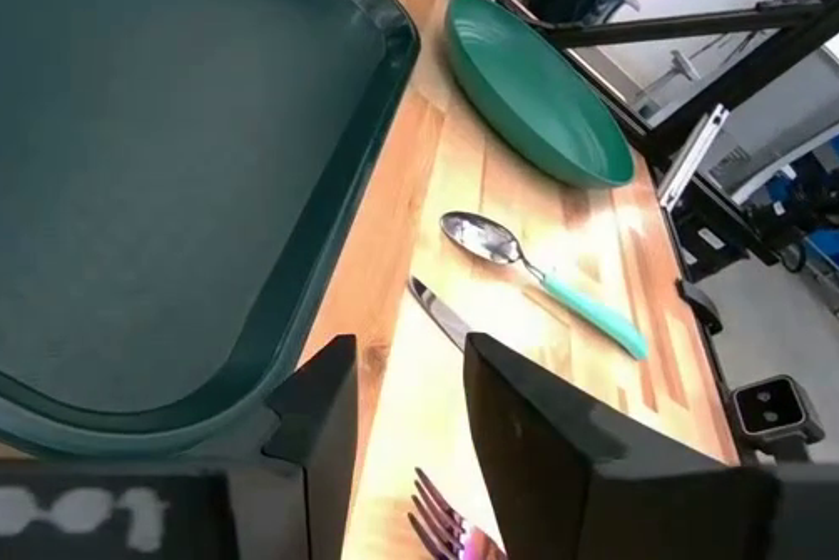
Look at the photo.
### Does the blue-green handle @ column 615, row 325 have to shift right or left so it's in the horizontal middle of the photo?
Left

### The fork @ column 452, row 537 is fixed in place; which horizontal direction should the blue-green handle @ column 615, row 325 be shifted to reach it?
Left

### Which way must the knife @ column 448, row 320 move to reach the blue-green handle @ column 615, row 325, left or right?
Right

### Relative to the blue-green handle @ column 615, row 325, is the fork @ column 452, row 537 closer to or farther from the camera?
Closer

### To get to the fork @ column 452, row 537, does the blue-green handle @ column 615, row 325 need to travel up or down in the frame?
Down

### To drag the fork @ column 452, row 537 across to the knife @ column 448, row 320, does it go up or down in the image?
Up

